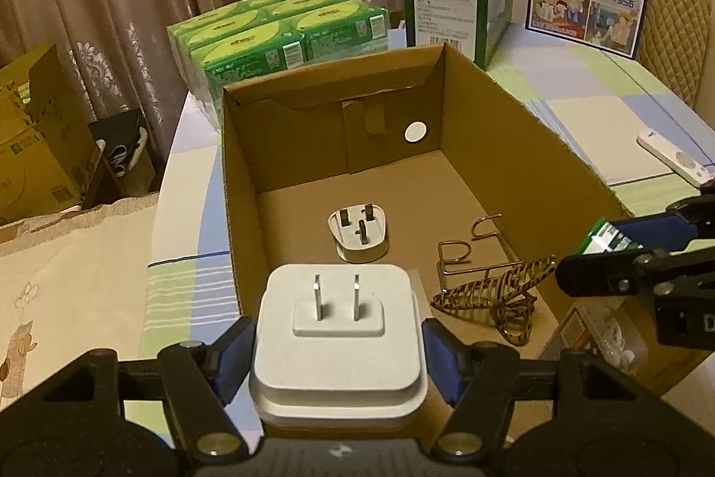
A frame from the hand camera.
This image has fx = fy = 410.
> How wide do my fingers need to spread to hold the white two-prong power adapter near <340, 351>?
5.4 centimeters.
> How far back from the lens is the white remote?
40.4 centimeters.
